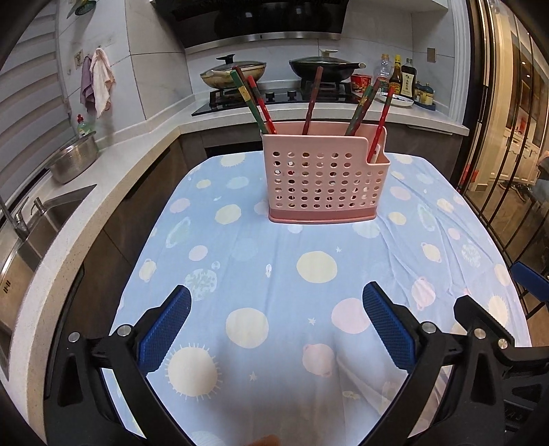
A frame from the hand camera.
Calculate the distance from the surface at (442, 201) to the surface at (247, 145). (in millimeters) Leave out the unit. 682
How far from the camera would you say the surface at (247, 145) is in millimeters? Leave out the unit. 778
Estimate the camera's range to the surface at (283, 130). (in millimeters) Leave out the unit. 293
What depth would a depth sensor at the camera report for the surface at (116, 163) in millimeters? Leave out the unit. 505
